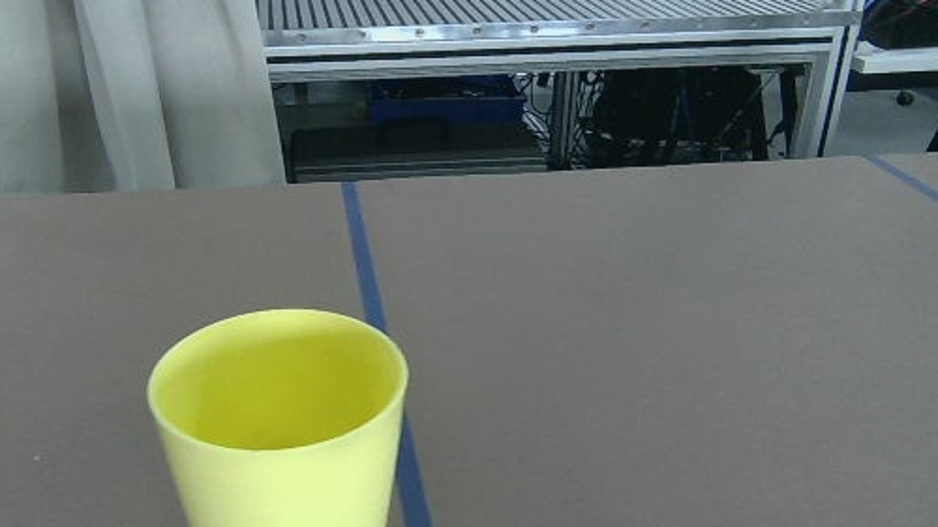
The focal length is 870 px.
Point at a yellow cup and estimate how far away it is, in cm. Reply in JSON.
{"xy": [274, 404], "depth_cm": 31.1}
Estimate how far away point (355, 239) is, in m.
0.545
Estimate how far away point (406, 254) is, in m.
0.527
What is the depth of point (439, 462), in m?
0.362
